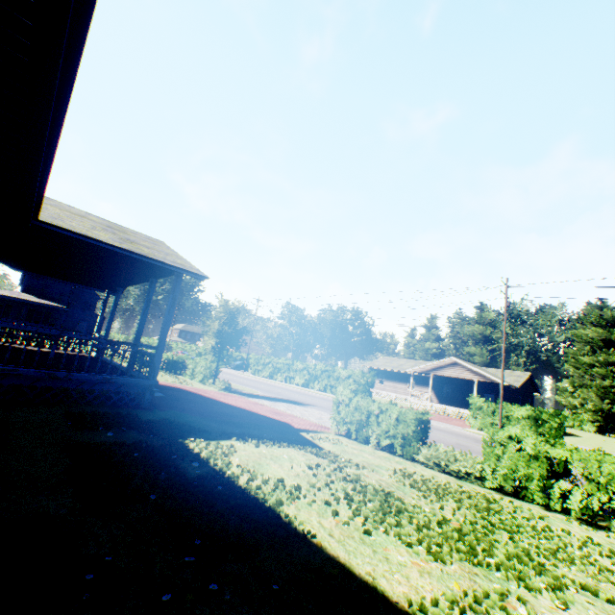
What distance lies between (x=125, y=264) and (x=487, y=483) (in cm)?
1344

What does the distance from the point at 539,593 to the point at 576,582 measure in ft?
3.33

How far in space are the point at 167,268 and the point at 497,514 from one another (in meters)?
10.4

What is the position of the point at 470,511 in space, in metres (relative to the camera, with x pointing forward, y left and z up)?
(6.66, -3.53, -4.42)

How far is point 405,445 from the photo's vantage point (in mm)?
11273

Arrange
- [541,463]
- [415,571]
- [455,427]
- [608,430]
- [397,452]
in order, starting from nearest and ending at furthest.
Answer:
1. [415,571]
2. [541,463]
3. [397,452]
4. [455,427]
5. [608,430]

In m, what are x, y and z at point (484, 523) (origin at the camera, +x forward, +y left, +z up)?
(5.98, -3.45, -4.20)

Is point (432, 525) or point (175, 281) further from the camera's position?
point (175, 281)

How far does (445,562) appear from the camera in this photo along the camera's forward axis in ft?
11.3

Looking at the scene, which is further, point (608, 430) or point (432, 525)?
point (608, 430)

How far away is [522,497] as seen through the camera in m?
9.30

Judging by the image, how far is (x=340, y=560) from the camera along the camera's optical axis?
330cm

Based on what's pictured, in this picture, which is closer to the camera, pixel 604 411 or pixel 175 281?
pixel 175 281

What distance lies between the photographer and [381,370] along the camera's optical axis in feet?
159

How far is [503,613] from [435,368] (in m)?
37.6

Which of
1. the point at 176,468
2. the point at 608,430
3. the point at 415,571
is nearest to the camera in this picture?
the point at 415,571

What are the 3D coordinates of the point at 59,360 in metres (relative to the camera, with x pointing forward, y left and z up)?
(10.77, 8.70, -1.87)

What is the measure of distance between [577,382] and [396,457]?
73.0 m

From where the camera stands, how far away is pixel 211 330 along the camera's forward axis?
22750 mm

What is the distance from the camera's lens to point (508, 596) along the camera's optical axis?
3180mm

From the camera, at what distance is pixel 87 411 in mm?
7500

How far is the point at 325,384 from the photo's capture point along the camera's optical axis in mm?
38906

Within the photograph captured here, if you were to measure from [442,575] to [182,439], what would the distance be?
4.95 meters
